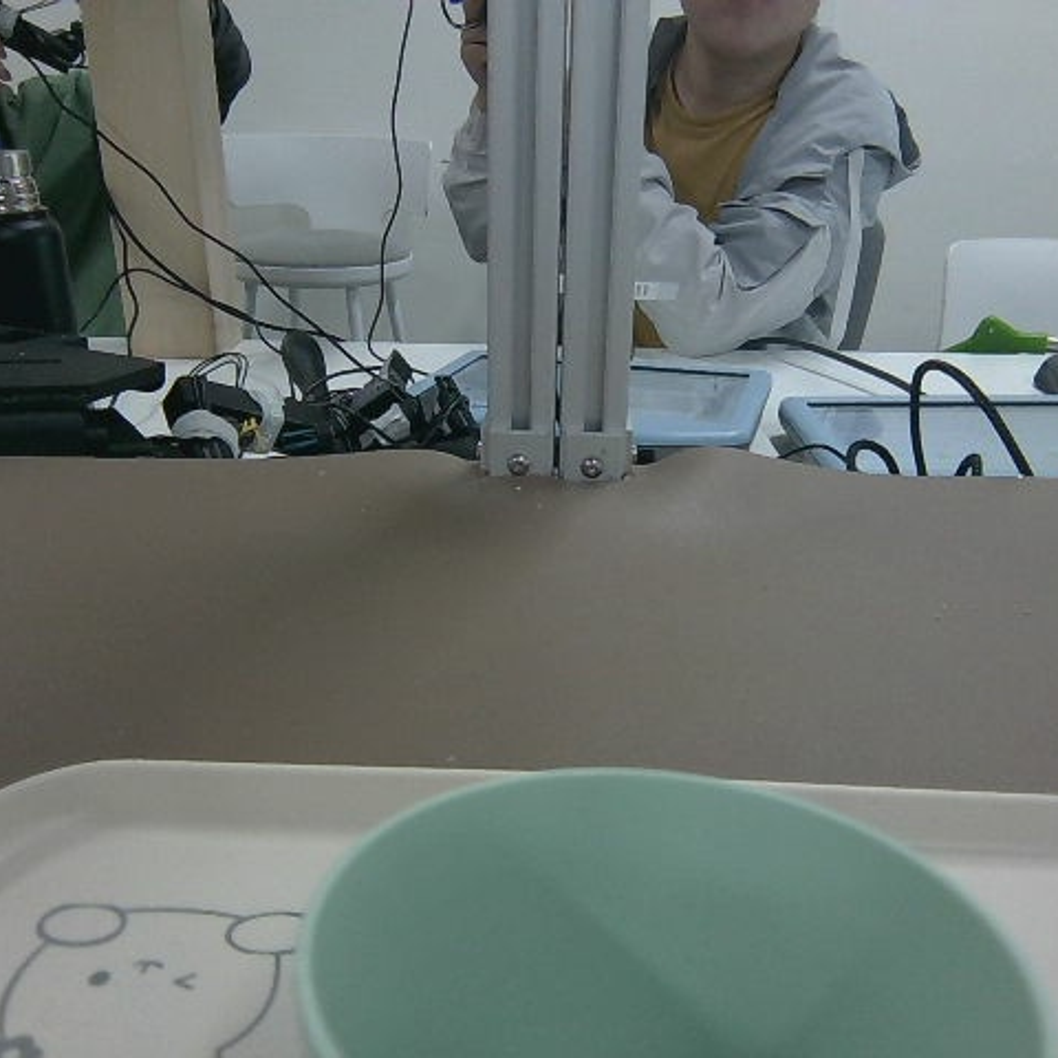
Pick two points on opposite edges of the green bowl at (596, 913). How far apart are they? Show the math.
Real size ≈ 10.1 cm
Edges: (309, 913), (981, 913)
Size in pixels = 981 − 309 = 672 px
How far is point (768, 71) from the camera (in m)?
1.229
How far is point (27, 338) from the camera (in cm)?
63.5
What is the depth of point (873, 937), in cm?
16.9
